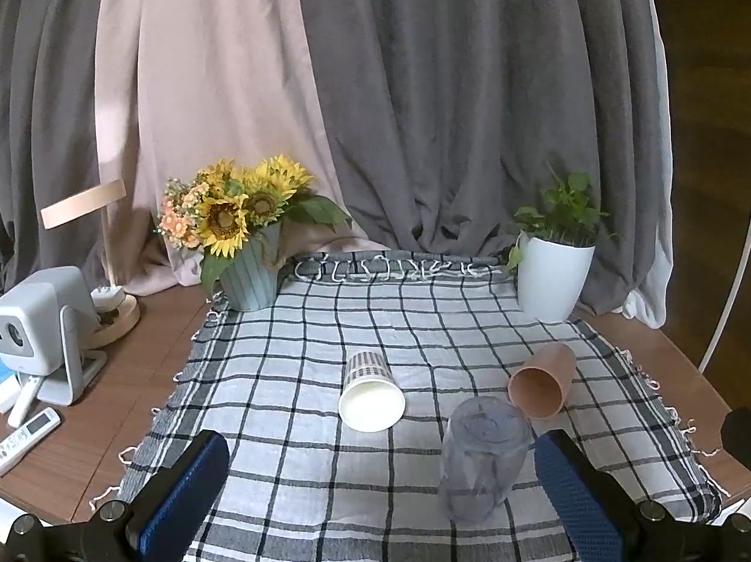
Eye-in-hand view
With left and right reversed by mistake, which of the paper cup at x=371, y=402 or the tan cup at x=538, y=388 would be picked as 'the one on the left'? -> The tan cup.
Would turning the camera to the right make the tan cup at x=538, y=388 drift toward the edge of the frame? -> No.
